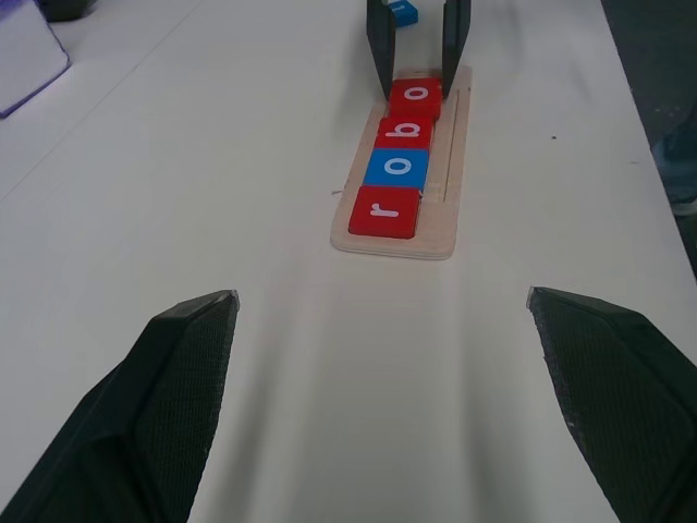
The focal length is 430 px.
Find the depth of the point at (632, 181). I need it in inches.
about 8.2 in
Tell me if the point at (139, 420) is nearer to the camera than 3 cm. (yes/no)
no
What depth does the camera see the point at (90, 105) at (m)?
about 0.323 m
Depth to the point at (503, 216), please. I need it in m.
about 0.202 m
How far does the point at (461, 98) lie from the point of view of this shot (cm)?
about 26.2 cm
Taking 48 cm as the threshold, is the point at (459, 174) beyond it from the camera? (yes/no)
no
